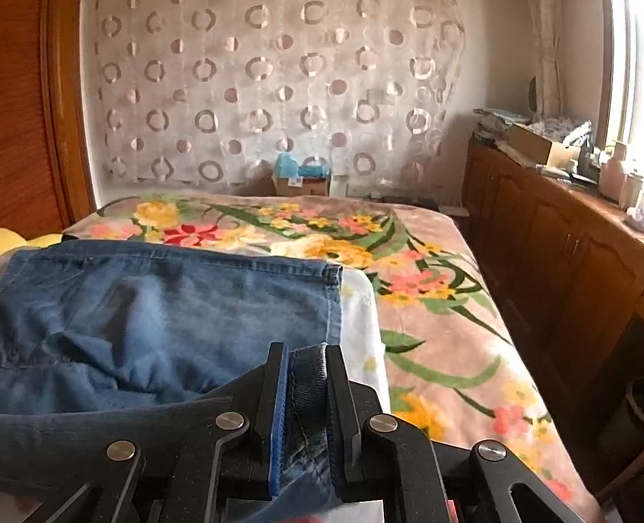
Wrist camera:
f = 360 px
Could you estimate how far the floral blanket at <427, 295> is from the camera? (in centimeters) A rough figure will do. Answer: About 91 centimeters.
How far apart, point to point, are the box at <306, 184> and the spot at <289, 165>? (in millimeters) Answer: About 207 millimeters.
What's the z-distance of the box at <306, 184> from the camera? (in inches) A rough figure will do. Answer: About 75 inches.
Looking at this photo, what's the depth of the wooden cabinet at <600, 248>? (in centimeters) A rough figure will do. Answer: About 92 centimeters.
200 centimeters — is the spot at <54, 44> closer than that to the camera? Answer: Yes.
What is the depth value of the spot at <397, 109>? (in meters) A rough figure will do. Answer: About 1.88 meters.
